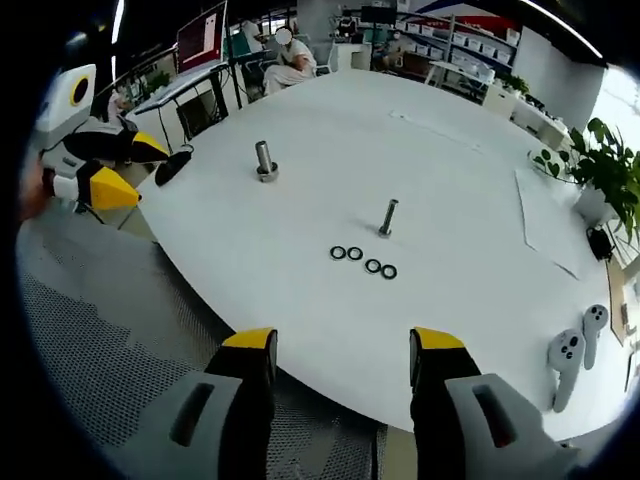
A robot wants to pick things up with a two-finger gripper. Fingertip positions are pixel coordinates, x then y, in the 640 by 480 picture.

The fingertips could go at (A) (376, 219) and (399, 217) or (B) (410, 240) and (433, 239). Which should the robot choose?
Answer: A

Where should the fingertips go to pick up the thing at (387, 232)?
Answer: [[370, 220], [406, 218]]

